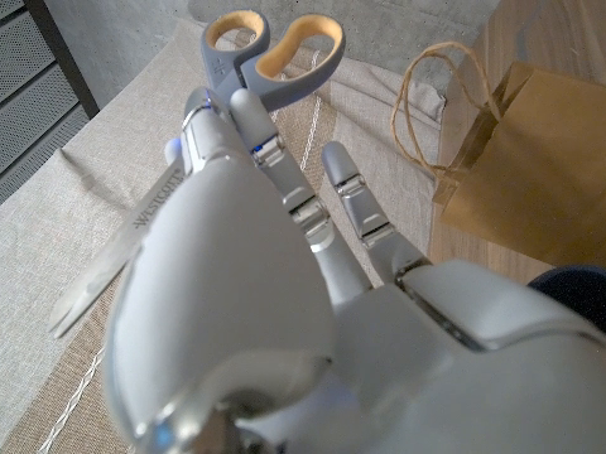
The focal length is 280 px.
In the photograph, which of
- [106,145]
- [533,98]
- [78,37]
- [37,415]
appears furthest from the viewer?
[78,37]

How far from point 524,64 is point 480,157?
2.32 inches

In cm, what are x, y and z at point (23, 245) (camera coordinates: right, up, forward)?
(-51.0, -3.0, 45.8)

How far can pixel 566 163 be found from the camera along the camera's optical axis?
0.227 metres

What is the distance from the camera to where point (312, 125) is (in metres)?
0.743

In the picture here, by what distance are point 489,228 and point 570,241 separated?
0.057 metres

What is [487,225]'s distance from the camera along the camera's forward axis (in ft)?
0.855

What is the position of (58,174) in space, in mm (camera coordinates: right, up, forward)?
(-503, 99, 528)

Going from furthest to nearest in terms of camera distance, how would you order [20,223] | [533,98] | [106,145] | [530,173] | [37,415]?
[106,145], [20,223], [37,415], [530,173], [533,98]

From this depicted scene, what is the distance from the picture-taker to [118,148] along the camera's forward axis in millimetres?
608

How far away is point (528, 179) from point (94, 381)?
22.25 inches

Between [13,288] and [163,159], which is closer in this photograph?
[13,288]

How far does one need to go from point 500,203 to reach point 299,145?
519mm

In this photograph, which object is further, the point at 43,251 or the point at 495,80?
the point at 495,80

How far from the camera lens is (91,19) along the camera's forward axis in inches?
41.57

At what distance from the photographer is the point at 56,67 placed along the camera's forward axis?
3.812 feet

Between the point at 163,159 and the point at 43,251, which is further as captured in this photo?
the point at 163,159

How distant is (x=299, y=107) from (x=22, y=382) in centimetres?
76.3

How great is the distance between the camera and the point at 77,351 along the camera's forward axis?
1.309ft

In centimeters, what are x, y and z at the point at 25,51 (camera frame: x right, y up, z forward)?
(-111.8, 65.3, 103.1)

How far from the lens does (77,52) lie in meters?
1.198

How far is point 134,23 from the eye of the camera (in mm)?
1023

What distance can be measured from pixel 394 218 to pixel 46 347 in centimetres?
67.8
